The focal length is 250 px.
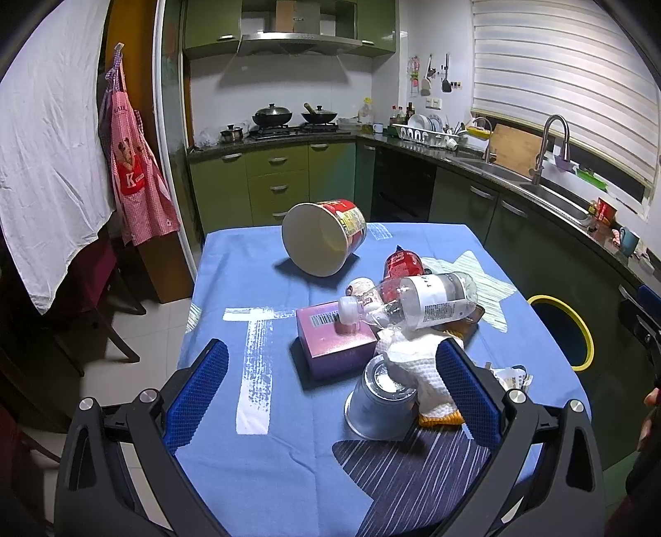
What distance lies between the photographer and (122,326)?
1.254 m

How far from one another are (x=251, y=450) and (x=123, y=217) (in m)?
1.285

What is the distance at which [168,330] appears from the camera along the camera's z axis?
4.167 feet

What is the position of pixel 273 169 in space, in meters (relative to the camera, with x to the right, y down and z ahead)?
(-0.406, -0.769, 1.748)

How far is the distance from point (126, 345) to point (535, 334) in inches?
64.16

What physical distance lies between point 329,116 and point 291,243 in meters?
1.890

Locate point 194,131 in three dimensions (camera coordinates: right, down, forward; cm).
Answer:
(-115.8, -123.6, 174.1)

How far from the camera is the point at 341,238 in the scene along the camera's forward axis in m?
0.401

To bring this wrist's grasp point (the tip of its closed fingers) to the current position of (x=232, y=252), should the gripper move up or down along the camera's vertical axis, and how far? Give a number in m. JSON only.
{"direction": "up", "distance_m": 0.082}

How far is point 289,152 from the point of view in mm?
1718

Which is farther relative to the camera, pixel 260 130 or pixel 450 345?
pixel 260 130

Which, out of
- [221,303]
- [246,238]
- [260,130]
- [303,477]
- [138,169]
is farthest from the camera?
[260,130]

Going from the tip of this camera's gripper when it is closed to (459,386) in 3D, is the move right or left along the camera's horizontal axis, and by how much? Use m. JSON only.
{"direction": "right", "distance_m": 0.053}

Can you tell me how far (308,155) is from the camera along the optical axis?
178.7cm

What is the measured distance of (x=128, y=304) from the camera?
1408 millimetres

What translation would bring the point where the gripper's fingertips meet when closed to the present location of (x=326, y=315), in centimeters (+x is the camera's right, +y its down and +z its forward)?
(-0.1, 1.5, 17.5)

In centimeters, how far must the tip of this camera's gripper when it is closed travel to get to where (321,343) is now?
15.1

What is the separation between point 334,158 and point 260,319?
177.9cm

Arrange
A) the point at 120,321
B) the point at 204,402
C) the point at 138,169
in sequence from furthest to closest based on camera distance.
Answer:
the point at 120,321
the point at 138,169
the point at 204,402

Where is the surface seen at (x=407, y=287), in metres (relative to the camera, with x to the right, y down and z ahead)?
(0.091, 0.016, 0.285)

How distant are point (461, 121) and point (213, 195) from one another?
1923 millimetres

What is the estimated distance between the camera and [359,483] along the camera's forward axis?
0.641 feet

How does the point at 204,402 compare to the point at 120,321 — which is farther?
the point at 120,321

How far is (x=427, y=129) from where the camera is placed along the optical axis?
1.559m

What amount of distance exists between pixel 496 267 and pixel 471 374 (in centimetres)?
53.8

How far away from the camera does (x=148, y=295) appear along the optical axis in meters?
1.492

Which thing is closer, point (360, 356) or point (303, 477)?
point (303, 477)
